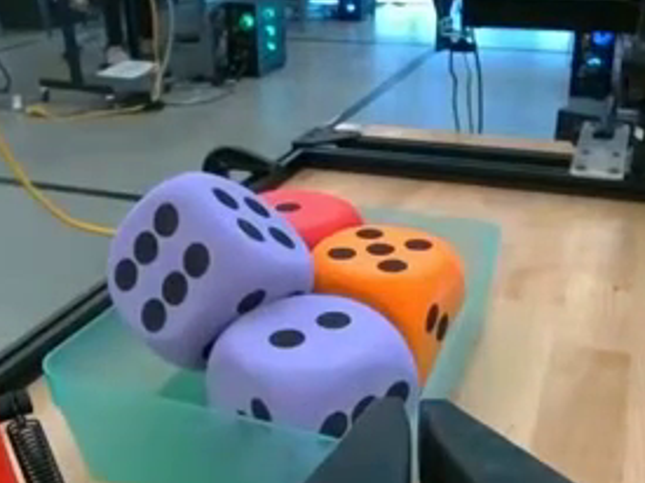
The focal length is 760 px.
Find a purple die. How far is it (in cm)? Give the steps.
Position in the image: (209, 256)
Edge pixels: (122, 317), (268, 212)
Apparent size = √((268 - 122)² + (317 - 212)²) = 180 px
Actual size ≈ 9.5 cm
Distance from the camera = focal length · actual size / apparent size = 760 · 9.5 / 180 = 40.1 cm
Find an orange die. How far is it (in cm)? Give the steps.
Position in the image: (383, 263)
Edge pixels: (340, 232), (450, 324)
Apparent size = √((450 - 340)² + (324 - 232)²) = 143 px
Actual size ≈ 8.8 cm
Distance from the camera = focal length · actual size / apparent size = 760 · 8.8 / 143 = 46.8 cm
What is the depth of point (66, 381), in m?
0.368
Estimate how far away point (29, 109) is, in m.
4.114
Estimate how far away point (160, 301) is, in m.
0.387
